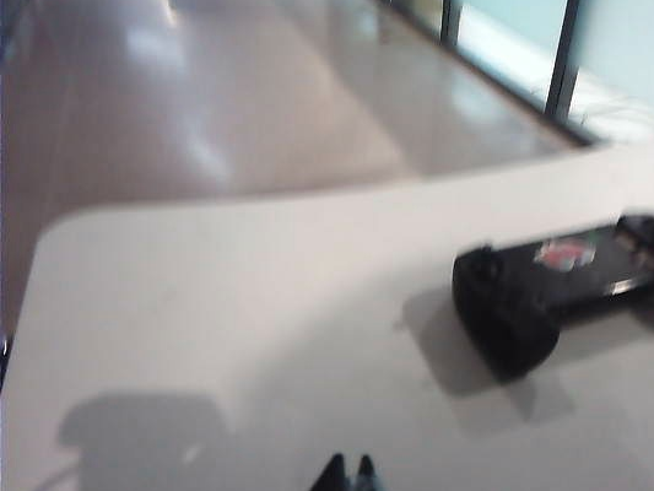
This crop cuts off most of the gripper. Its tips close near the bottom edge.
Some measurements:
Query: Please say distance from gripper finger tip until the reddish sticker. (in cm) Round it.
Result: 40
